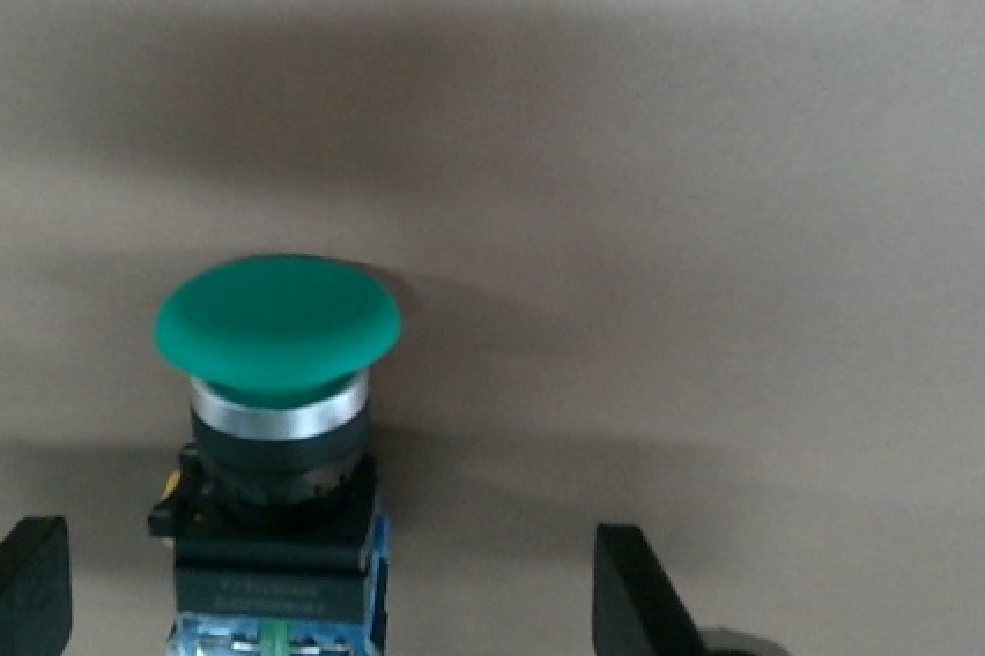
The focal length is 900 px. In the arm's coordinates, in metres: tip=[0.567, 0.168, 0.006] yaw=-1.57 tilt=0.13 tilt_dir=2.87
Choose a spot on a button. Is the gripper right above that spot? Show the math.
Button: pixel (273, 472)
Going straight down, the gripper lands at: (340, 546)
Gap right in the picture ≈ -0.008 m
Gap up in the picture ≈ 0.027 m
Picture right, in the arm's axes = (cos(yaw), sin(yaw)) = (cos(-1.57), sin(-1.57)) = (0.001, -1.000)
Picture up, in the arm's axes = (-sin(yaw), cos(yaw)) = (1.000, 0.001)
Move = gap right × picture right + gap up × picture up = -0.008 × (0.001, -1.000) + 0.027 × (1.000, 0.001) = (0.027, 0.008) m
Target = tip + move = (0.567, 0.168) + (0.027, 0.008) = (0.594, 0.176) m
Length of the move = √(0.027² + 0.008²) = 0.028 m
Lined up (within 0.02 m)? 0.028 ≥ 0.02, so no
